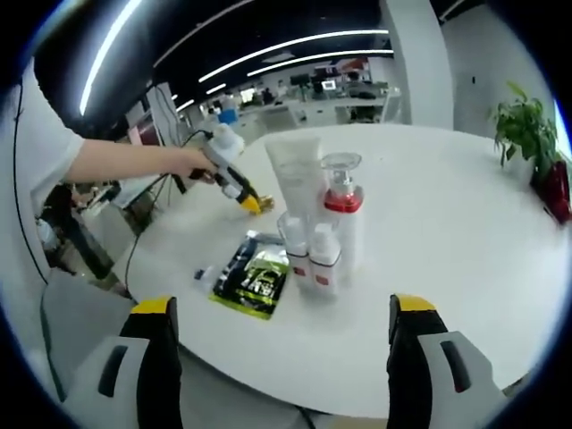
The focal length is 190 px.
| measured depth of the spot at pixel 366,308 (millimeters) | 203 |
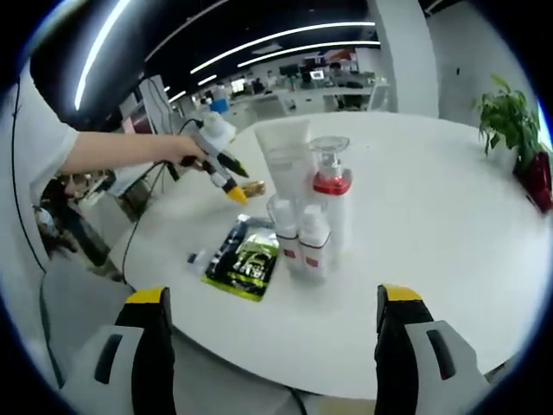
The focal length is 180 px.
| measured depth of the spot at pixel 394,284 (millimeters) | 189 |
